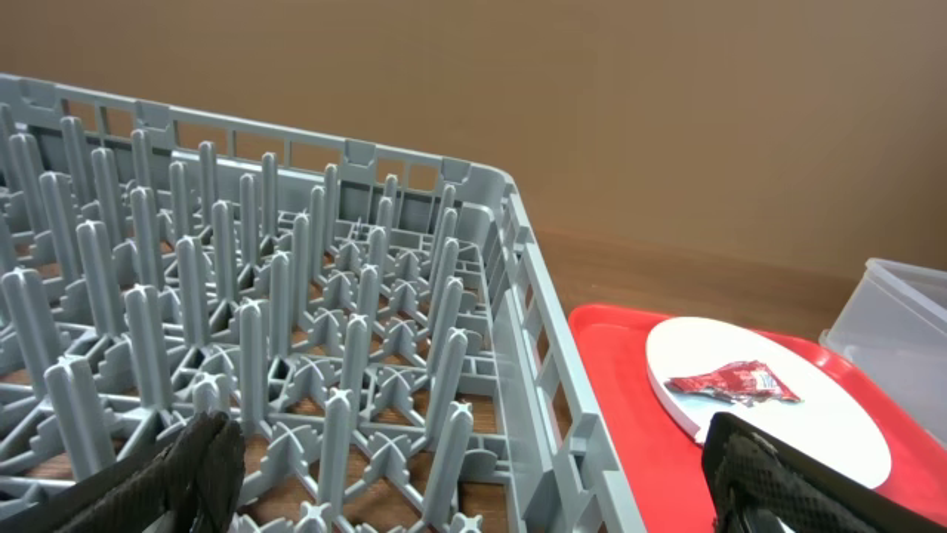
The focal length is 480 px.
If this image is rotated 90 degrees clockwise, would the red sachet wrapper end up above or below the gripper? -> Below
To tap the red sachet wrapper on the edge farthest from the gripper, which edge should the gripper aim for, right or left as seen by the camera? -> Right
